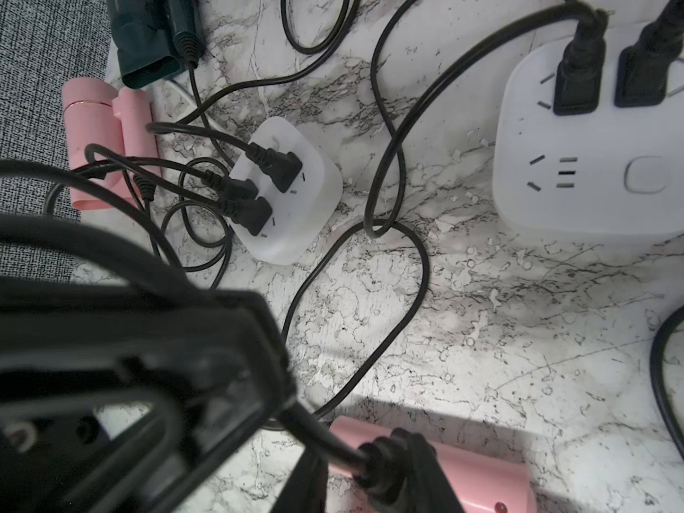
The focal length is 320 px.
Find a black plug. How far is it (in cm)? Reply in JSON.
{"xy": [577, 91], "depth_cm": 15.4}
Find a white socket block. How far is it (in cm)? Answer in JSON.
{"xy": [306, 205], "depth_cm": 24.4}
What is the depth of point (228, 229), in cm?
31.4
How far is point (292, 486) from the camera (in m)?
0.073
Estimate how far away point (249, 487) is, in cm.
28.1
